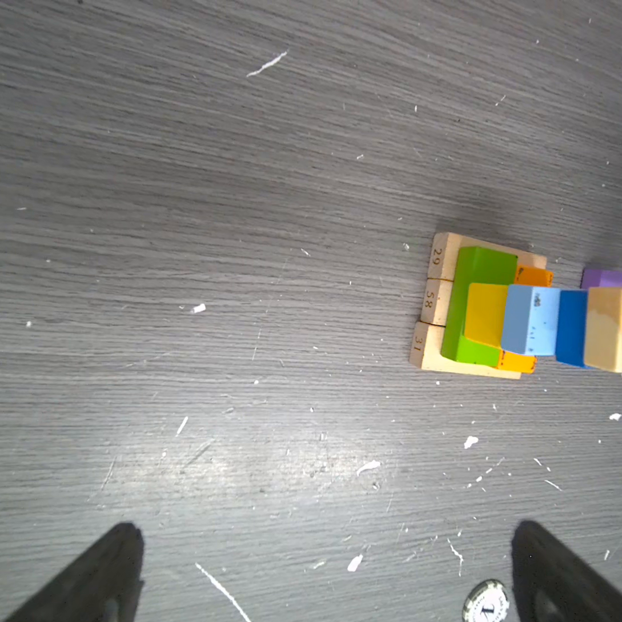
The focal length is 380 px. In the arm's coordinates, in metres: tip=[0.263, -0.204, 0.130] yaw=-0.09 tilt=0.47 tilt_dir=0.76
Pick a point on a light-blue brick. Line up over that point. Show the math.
Light-blue brick: pixel (532, 320)
Spot straight below the gripper: (244, 403)
Offset right in the picture ≈ 0.113 m
Offset up in the picture ≈ 0.044 m
Picture right, in the arm's axes = (cos(yaw), sin(yaw)) = (cos(-0.09), sin(-0.09)) = (0.996, -0.090)
Picture up, in the arm's axes = (-sin(yaw), cos(yaw)) = (0.090, 0.996)
Move = offset right × picture right + offset up × picture up = 0.113 × (0.996, -0.090) + 0.044 × (0.090, 0.996) = (0.117, 0.034) m
Target = tip + move = (0.263, -0.204) + (0.117, 0.034) = (0.380, -0.170) m
Distance to move = √(0.117² + 0.034²) = 0.122 m
Already lined up (within 0.02 m)? 0.122 ≥ 0.02, so no
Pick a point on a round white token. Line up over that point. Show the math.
Round white token: pixel (485, 609)
Spot straight below the gripper: (244, 403)
Offset right in the picture ≈ 0.170 m
Offset up in the picture ≈ -0.163 m
Picture right, in the arm's axes = (cos(yaw), sin(yaw)) = (cos(-0.09), sin(-0.09)) = (0.996, -0.090)
Picture up, in the arm's axes = (-sin(yaw), cos(yaw)) = (0.090, 0.996)
Move = offset right × picture right + offset up × picture up = 0.170 × (0.996, -0.090) + (-0.163) × (0.090, 0.996) = (0.155, -0.178) m
Target = tip + move = (0.263, -0.204) + (0.155, -0.178) = (0.418, -0.382) m
Distance to move = √(0.155² + (-0.178)²) = 0.236 m
Already lined up (within 0.02 m)? 0.236 ≥ 0.02, so no
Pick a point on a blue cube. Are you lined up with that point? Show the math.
Blue cube: pixel (570, 326)
Spot straight below the gripper: (244, 403)
Offset right in the picture ≈ 0.129 m
Offset up in the picture ≈ 0.042 m
Picture right, in the arm's axes = (cos(yaw), sin(yaw)) = (cos(-0.09), sin(-0.09)) = (0.996, -0.090)
Picture up, in the arm's axes = (-sin(yaw), cos(yaw)) = (0.090, 0.996)
Move = offset right × picture right + offset up × picture up = 0.129 × (0.996, -0.090) + 0.042 × (0.090, 0.996) = (0.132, 0.030) m
Target = tip + move = (0.263, -0.204) + (0.132, 0.030) = (0.395, -0.174) m
Distance to move = √(0.132² + 0.030²) = 0.135 m
Lined up (within 0.02 m)? 0.135 ≥ 0.02, so no
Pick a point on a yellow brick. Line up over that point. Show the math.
Yellow brick: pixel (488, 312)
Spot straight below the gripper: (244, 403)
Offset right in the picture ≈ 0.115 m
Offset up in the picture ≈ 0.046 m
Picture right, in the arm's axes = (cos(yaw), sin(yaw)) = (cos(-0.09), sin(-0.09)) = (0.996, -0.090)
Picture up, in the arm's axes = (-sin(yaw), cos(yaw)) = (0.090, 0.996)
Move = offset right × picture right + offset up × picture up = 0.115 × (0.996, -0.090) + 0.046 × (0.090, 0.996) = (0.119, 0.035) m
Target = tip + move = (0.263, -0.204) + (0.119, 0.035) = (0.382, -0.169) m
Distance to move = √(0.119² + 0.035²) = 0.124 m
Already lined up (within 0.02 m)? 0.124 ≥ 0.02, so no
